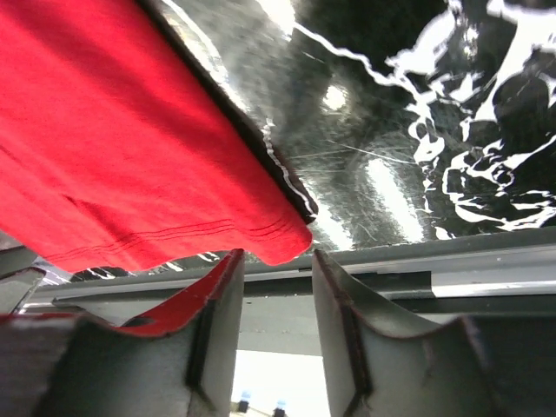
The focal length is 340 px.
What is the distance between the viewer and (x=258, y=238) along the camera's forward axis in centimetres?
16.0

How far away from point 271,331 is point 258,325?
14 millimetres

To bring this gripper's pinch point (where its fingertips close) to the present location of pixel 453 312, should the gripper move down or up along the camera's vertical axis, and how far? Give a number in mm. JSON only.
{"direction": "down", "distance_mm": 35}

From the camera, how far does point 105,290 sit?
0.384 m

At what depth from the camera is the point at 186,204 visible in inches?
6.71

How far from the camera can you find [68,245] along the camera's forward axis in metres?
0.256

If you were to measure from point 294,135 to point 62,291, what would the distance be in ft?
1.405

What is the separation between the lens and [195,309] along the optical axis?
82 mm

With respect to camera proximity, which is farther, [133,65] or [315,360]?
[315,360]

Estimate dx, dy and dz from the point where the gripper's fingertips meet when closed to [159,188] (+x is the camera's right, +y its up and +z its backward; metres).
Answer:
(-0.058, 0.031, -0.016)

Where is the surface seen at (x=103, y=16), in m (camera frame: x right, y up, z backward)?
(-0.053, 0.059, -0.101)

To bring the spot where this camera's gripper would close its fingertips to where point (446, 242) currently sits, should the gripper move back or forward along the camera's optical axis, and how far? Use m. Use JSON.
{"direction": "forward", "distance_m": 0.031}

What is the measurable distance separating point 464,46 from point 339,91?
0.036m

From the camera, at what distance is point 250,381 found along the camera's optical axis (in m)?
0.575

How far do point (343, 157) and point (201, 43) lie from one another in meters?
0.063

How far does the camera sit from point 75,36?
10.7cm

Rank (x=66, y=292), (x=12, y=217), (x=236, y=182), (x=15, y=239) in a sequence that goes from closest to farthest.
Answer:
(x=236, y=182), (x=12, y=217), (x=15, y=239), (x=66, y=292)

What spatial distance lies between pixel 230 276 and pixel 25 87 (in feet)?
0.371

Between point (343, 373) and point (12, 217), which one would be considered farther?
point (12, 217)

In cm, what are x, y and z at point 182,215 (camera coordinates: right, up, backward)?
(-5.2, -0.2, -17.9)

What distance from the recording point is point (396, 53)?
0.094 meters

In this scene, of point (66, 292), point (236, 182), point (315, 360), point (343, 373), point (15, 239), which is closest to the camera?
point (343, 373)

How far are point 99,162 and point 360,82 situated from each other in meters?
0.124

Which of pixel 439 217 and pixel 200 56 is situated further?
pixel 439 217

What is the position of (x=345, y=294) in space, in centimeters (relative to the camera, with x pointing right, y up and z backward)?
(1.7, -2.3, -9.3)

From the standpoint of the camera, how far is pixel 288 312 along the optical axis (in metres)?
0.264

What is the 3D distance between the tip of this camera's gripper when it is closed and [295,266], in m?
0.082
